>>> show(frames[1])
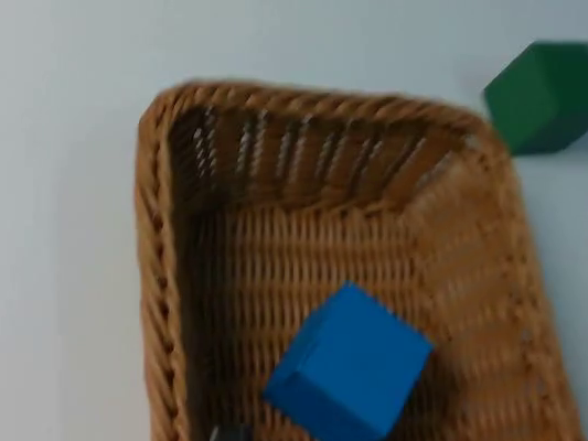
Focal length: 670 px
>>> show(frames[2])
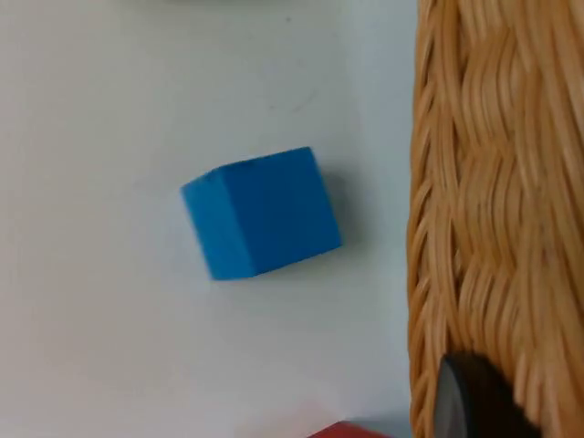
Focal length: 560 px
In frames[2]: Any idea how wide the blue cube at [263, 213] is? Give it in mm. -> 71 millimetres.
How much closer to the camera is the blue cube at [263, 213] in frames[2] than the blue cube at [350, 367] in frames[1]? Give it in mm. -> 44 millimetres.
